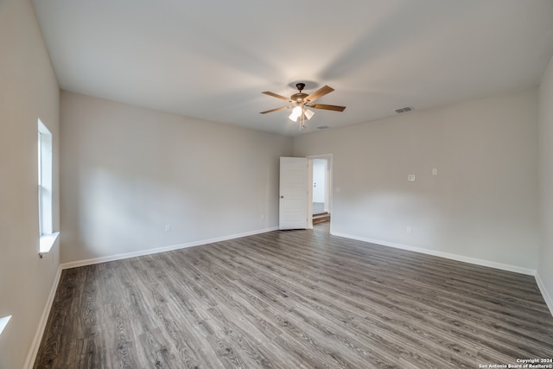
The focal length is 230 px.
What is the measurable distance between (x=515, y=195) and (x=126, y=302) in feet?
18.4

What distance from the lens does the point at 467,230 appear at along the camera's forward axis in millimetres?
3949

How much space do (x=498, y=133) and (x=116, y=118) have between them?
20.9ft

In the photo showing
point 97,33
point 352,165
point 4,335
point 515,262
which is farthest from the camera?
point 352,165

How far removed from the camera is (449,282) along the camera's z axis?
10.5ft

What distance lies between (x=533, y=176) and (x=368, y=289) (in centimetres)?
302

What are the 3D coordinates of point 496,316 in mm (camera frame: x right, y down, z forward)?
(2294, 1379, 2387)

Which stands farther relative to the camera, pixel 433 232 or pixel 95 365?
pixel 433 232

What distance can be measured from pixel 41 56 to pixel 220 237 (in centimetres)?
415

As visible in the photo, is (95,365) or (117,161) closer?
(95,365)

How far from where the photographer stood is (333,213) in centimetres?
593

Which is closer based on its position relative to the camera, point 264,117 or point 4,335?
point 4,335

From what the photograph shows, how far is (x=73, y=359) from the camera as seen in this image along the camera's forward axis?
1800 millimetres

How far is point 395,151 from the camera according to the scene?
486cm

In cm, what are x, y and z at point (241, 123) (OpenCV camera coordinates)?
(-83, -145, 541)

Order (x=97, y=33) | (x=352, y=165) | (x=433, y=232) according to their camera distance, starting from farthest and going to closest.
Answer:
(x=352, y=165)
(x=433, y=232)
(x=97, y=33)

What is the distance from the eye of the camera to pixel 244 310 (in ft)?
8.23

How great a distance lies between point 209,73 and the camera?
2930 mm

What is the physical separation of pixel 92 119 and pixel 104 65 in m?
1.45

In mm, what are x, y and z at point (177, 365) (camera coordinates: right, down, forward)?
(-761, 1390, 1761)

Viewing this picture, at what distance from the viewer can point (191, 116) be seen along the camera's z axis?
4844mm

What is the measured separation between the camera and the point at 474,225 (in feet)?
12.7

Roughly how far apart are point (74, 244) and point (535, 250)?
279 inches
